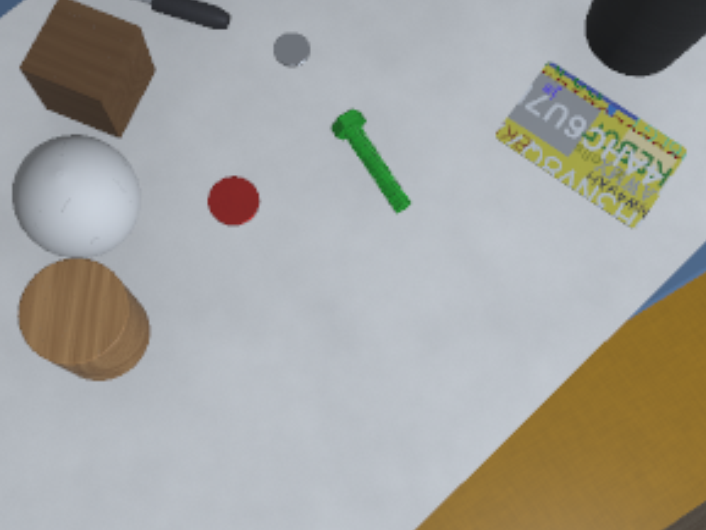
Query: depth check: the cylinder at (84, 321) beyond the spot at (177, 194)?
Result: no
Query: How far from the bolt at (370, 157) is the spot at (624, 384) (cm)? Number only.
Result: 98.6
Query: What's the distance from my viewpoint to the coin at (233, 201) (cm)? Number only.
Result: 41.4
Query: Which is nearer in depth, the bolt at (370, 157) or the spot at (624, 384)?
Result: bolt at (370, 157)
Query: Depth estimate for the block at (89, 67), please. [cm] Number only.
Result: 38.6
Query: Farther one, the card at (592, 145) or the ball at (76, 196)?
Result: card
